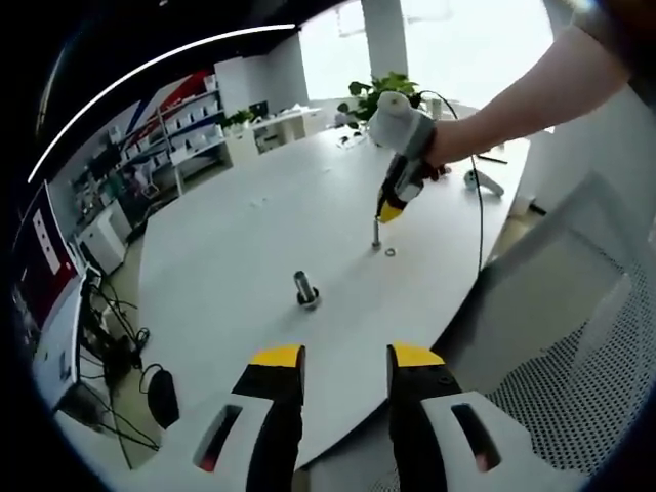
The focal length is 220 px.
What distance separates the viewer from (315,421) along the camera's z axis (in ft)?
0.650

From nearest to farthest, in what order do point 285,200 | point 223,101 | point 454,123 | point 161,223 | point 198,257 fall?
point 454,123 → point 198,257 → point 285,200 → point 161,223 → point 223,101

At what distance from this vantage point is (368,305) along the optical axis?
0.315 metres

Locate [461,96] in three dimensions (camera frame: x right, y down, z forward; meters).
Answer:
(1.289, -1.667, 1.660)

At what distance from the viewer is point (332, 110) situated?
3248 millimetres

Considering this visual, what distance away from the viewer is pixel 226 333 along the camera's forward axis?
0.300 meters

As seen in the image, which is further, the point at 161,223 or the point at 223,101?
the point at 223,101

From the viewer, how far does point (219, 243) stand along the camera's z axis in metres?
0.488

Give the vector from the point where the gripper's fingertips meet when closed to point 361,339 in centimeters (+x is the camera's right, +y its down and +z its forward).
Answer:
(2.7, 7.2, 15.3)

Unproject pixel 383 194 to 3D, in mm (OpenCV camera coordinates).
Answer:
(64, -89, 333)

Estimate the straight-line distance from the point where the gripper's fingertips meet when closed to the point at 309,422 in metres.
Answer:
0.178

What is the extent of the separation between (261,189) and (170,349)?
574 millimetres

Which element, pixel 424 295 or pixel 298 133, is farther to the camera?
pixel 298 133

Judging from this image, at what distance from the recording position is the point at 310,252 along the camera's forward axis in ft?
1.376

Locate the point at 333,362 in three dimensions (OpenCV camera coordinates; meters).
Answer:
(-0.013, 0.147, 0.257)

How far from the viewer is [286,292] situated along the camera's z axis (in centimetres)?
35.3

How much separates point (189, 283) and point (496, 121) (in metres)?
0.621

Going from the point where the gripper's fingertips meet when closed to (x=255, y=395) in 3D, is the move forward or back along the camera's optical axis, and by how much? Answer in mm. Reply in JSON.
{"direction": "back", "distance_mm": 63}

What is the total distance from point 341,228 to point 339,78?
3.559 meters

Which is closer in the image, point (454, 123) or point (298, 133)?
point (454, 123)

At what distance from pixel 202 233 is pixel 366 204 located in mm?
475

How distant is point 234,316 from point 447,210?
1.646 feet

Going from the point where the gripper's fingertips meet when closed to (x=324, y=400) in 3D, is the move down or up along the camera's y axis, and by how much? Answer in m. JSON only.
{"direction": "down", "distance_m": 0.133}

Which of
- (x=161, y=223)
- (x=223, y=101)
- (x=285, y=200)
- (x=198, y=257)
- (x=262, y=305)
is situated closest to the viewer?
(x=262, y=305)

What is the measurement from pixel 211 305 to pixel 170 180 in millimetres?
5080

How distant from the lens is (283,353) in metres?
0.095

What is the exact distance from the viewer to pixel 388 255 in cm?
38.6
